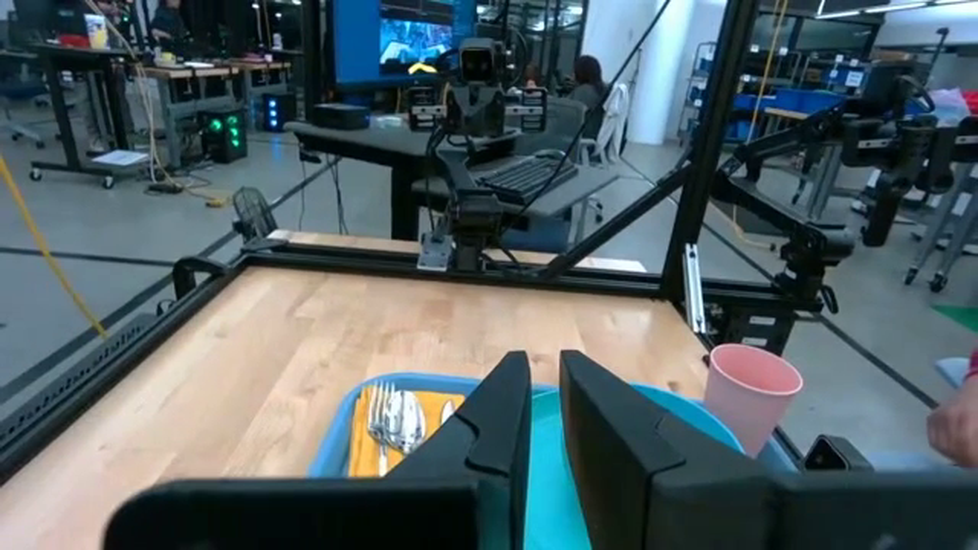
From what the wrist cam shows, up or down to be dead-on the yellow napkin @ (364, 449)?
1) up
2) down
2
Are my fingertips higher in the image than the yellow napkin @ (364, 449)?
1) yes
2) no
1
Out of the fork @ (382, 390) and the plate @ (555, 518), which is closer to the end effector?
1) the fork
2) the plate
2
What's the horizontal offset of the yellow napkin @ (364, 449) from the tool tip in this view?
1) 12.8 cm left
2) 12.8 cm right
1
